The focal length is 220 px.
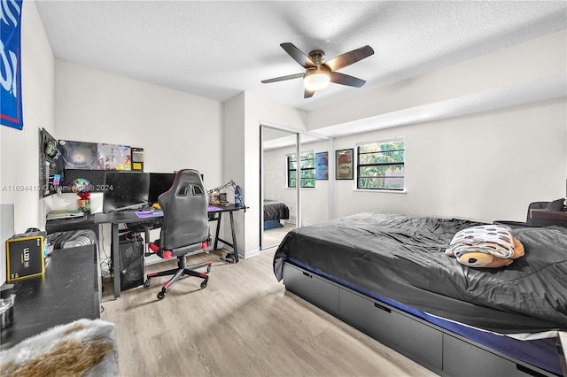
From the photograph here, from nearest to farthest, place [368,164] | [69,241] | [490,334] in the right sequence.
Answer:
[490,334]
[69,241]
[368,164]

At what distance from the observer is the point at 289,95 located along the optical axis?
11.8ft

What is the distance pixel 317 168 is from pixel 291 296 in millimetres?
3307

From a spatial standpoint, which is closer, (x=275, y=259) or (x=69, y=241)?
(x=69, y=241)

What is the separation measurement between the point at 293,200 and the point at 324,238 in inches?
97.6

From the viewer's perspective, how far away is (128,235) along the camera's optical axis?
2.64 metres

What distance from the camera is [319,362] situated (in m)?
1.54

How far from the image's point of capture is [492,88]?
2.40m

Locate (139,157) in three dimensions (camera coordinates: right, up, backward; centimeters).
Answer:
(-201, 43, -312)

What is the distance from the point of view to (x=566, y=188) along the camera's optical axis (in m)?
2.57

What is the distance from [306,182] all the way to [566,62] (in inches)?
154

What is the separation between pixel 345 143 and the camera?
4.82 metres

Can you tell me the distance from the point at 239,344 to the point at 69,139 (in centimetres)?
299

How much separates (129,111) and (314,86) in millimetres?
2545

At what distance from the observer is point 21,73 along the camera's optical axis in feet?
4.68

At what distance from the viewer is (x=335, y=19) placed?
193 centimetres

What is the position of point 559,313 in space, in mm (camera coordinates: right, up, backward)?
(1361, -618, -1103)

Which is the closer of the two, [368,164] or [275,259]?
[275,259]

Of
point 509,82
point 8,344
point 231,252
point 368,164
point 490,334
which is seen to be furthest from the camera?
point 368,164

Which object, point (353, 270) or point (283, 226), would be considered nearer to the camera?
point (353, 270)

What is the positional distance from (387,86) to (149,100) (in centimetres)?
345

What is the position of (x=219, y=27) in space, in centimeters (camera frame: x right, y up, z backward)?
(-59, 148, -205)

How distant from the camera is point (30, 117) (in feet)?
5.33
